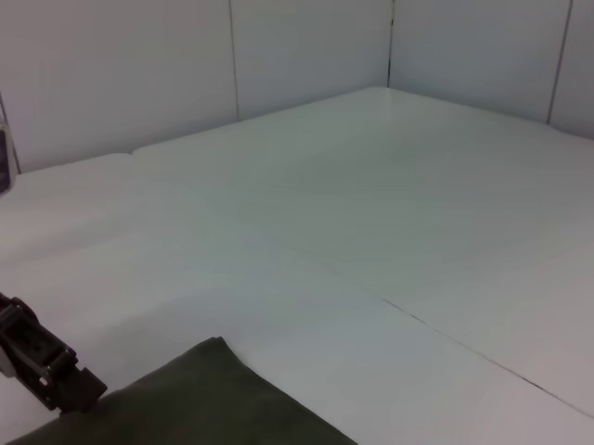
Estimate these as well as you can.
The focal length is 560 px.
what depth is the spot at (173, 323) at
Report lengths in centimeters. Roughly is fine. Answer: 50 cm
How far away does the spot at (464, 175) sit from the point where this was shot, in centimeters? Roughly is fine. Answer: 79 cm
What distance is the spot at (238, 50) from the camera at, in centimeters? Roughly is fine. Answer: 99 cm
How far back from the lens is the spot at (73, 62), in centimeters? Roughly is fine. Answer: 84 cm
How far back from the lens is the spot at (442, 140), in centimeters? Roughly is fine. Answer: 92 cm
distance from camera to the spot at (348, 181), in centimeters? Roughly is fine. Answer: 78 cm
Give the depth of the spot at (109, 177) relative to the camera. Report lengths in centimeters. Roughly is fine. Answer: 81 cm
